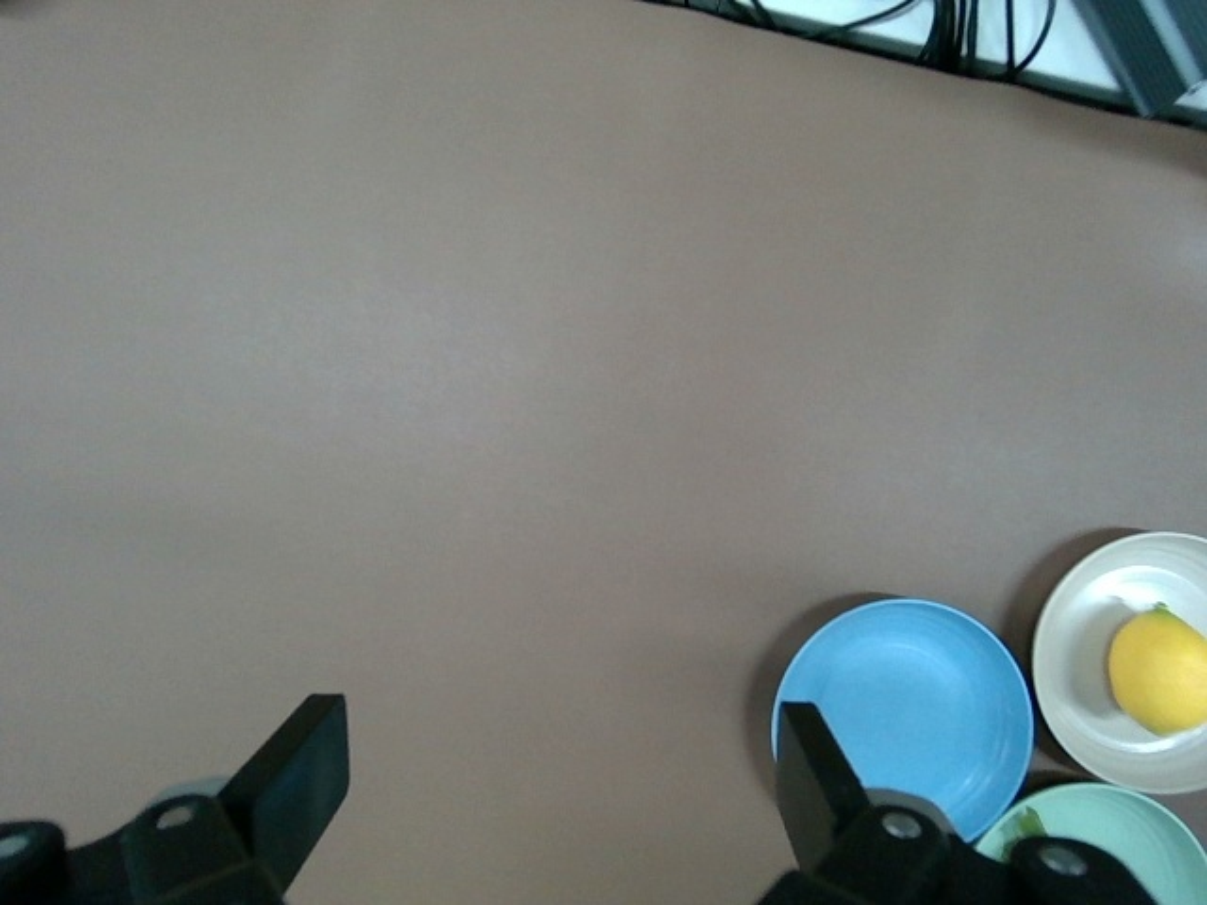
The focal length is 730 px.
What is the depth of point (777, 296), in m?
0.561
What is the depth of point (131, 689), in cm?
56.2
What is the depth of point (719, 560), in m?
0.564
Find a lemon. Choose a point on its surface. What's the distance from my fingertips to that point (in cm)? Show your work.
Where the fingertips would meet: pixel (563, 736), depth ≈ 16.4 cm
Lemon: pixel (1160, 668), depth ≈ 51.7 cm
Ahead = object depth - fingertip depth = 51.7 - 16.4 = 35.3 cm
Right of the fingertips ≈ 40.4 cm
Down from the fingertips ≈ 8.6 cm
Straight-line distance = √(ahead² + right² + down²) = √(35.3² + 40.4² + 8.6²) = 54.3 cm
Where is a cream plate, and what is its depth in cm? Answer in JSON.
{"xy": [1079, 643], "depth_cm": 55.8}
